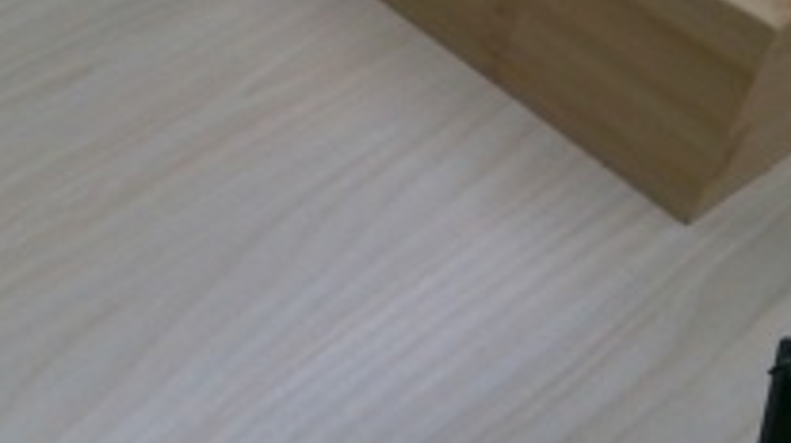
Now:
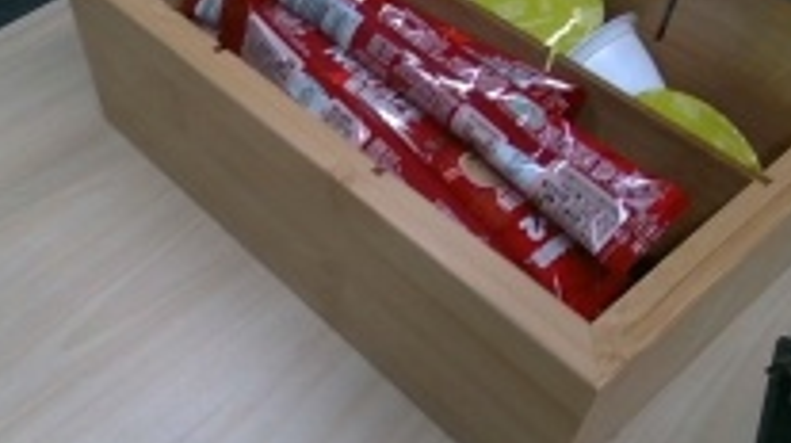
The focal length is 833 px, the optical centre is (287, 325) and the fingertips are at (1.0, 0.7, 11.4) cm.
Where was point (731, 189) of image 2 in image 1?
out of view
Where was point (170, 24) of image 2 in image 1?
out of view
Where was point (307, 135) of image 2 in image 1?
out of view
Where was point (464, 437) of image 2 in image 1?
[621, 163]
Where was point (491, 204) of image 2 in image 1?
out of view
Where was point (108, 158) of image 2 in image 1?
out of view
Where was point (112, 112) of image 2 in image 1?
out of view
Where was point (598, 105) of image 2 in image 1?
out of view
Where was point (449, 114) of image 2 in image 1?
out of view
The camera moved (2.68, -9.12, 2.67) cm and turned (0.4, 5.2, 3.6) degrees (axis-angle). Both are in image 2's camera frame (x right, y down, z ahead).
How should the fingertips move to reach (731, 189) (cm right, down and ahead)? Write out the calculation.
In image 1: out of view, so can't triangulate
Estimated depth ≈ 22.0 cm
Right of the camera = (x - centre x) · depth / focal length = (731 - 287) · 22.0 / 833 = 11.7 cm
Down from the camera = (y - centre y) · depth / focal length = (189 - 325) · 22.0 / 833 = -3.6 cm
Offset = (right, down, depth) - fingertips = (11.7, -3.6, 22.0) - (1.0, 0.7, 11.4) = (10.7, -4.3, 10.6) cm
Between the fingers? no
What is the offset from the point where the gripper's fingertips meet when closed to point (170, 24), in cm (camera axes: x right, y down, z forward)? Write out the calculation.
In image 1: out of view, so can't triangulate
Estimated depth ≈ 26.1 cm
Right of the camera = (x - centre x) · depth / focal length = (170 - 287) · 26.1 / 833 = -3.7 cm
Down from the camera = (y - centre y) · depth / focal length = (24 - 325) · 26.1 / 833 = -9.4 cm
Offset = (right, down, depth) - fingertips = (-3.7, -9.4, 26.1) - (1.0, 0.7, 11.4) = (-4.7, -10.1, 14.7) cm
Between the fingers? no
